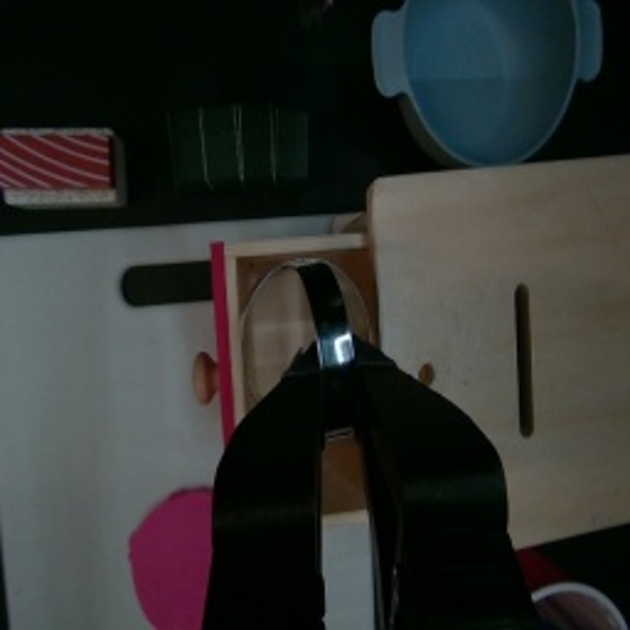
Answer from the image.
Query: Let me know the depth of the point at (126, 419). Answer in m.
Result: 0.30
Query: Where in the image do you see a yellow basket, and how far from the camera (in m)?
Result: No yellow basket visible.
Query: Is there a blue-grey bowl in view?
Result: Yes.
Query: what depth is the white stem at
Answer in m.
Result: No white stem in this image.
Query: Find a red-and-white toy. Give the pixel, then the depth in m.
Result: (62, 168), 0.26 m
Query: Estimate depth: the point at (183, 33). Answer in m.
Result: 0.30
